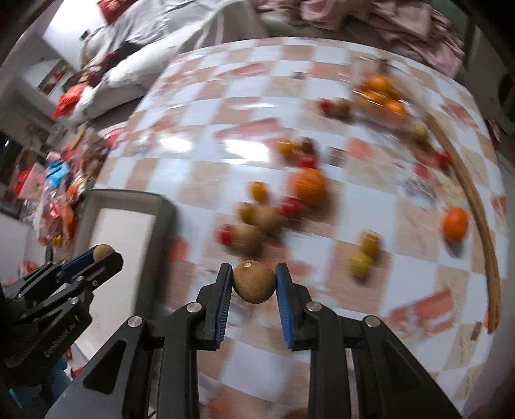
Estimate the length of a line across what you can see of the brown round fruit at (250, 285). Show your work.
Physical span ~ 2.3 cm
Endpoints: (242, 298), (265, 265)
Span in pixels = sqrt((265 - 242)**2 + (298 - 265)**2) = 40 px
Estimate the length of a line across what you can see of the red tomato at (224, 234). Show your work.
Physical span ~ 2.0 cm
Endpoints: (224, 224), (224, 245)
Span in pixels = 245 - 224 = 21 px
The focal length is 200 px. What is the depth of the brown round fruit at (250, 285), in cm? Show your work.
Depth = focal length * physical span / span in pixels = 200 * 2.3 / 40 = 11.5 cm
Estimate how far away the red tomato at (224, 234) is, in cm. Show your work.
Depth = focal length * physical span / span in pixels = 200 * 2.0 / 21 = 19.0 cm
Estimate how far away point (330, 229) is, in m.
0.18
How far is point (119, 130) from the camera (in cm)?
71.7
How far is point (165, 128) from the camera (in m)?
0.30
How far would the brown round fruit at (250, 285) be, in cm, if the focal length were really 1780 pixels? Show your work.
Depth = focal length * physical span / span in pixels = 1780 * 2.3 / 40 = 102.3 cm
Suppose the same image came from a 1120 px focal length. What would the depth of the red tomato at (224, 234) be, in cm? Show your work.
Depth = focal length * physical span / span in pixels = 1120 * 2.0 / 21 = 106.7 cm
